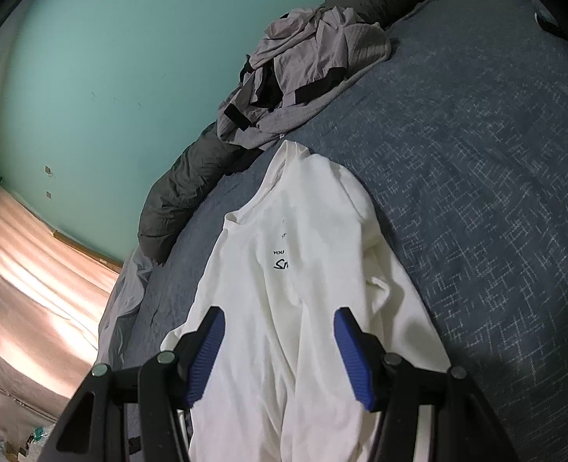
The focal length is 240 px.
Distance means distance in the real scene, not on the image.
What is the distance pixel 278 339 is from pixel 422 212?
0.18m

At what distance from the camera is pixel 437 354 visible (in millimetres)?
111

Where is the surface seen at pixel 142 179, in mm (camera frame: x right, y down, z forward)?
(-861, -331, 1252)

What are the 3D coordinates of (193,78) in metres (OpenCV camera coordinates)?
(-0.420, -0.733, 0.899)

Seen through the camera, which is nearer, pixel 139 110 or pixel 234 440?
pixel 234 440

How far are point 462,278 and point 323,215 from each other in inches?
5.69

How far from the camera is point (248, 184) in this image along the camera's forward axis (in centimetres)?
60.1

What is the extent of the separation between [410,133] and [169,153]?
124.5 centimetres

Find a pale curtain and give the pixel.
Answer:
(21, 287)

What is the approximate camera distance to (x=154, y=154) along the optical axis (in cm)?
115.0

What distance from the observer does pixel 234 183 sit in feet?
2.33

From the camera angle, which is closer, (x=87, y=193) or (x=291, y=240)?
(x=291, y=240)

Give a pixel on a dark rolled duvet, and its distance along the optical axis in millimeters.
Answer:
(179, 202), 920 millimeters

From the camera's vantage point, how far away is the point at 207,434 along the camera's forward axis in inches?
8.16

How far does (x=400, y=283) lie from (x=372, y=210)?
2.97 inches

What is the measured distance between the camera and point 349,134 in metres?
0.34

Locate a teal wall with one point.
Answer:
[106,82]

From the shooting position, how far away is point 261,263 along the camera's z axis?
31.0 cm

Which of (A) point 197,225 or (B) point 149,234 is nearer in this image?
(A) point 197,225

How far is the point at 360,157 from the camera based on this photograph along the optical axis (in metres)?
0.28
